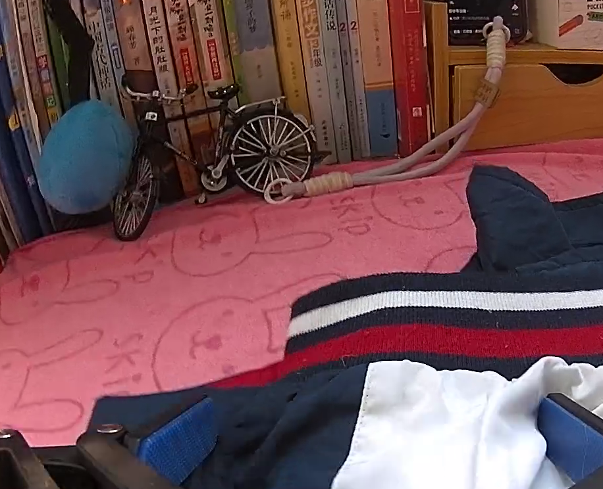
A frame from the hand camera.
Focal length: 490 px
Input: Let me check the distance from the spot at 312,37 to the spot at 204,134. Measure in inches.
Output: 4.3 inches
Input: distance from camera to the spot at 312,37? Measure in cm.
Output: 35.4 centimetres
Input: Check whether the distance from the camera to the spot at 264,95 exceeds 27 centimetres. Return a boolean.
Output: true
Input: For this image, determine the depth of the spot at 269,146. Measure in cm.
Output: 35.5 centimetres
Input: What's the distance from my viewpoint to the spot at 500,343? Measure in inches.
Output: 6.0 inches
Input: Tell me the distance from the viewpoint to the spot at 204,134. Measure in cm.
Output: 35.9 centimetres
